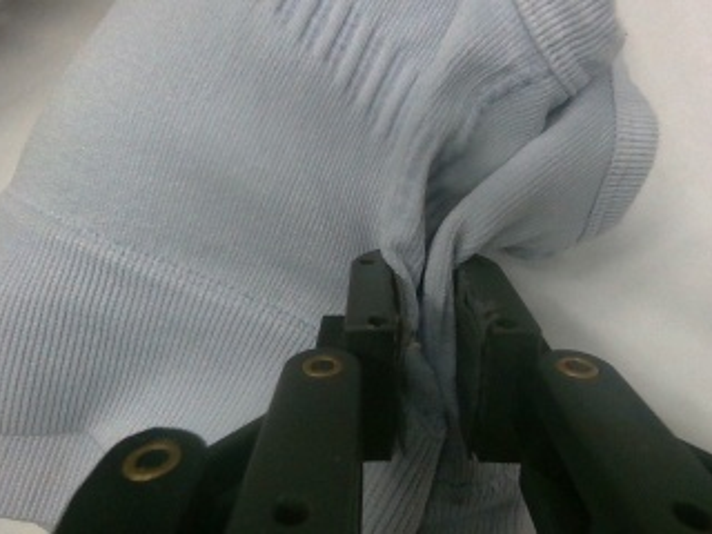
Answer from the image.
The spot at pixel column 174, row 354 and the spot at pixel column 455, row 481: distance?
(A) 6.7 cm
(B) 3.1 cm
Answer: (A) 6.7 cm
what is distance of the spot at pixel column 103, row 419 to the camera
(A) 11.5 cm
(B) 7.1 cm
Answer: (A) 11.5 cm
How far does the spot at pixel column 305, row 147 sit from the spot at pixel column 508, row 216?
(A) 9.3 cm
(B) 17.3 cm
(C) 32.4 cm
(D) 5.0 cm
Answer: (D) 5.0 cm
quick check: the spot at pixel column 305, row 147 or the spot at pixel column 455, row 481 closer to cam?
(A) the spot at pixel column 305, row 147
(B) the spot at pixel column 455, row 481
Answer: (B) the spot at pixel column 455, row 481
